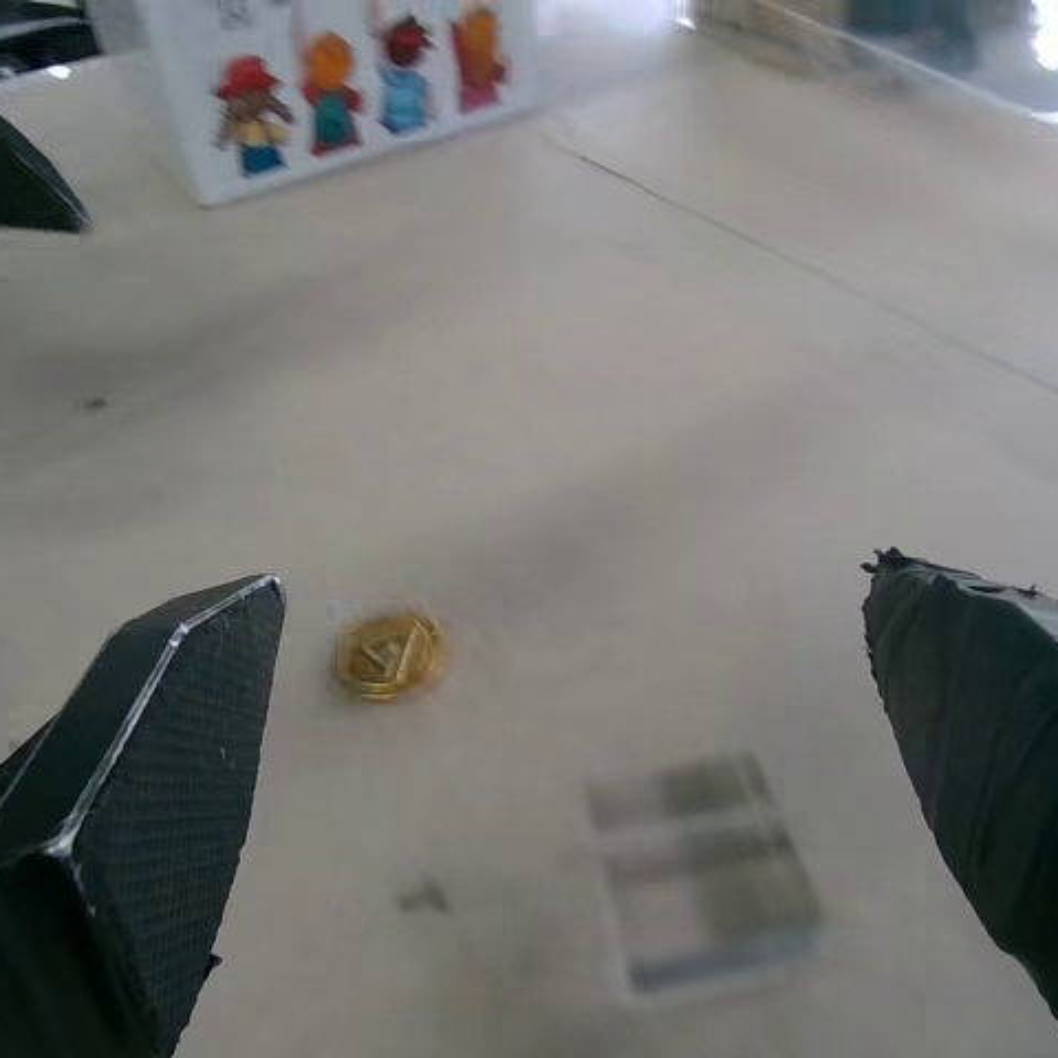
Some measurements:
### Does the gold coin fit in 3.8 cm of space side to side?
Yep.

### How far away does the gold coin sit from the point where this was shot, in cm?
19.9

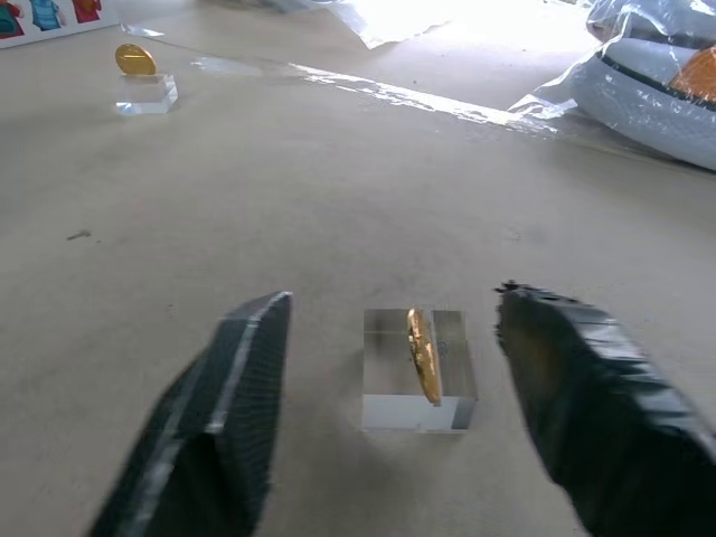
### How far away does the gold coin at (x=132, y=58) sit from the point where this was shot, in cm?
27.9

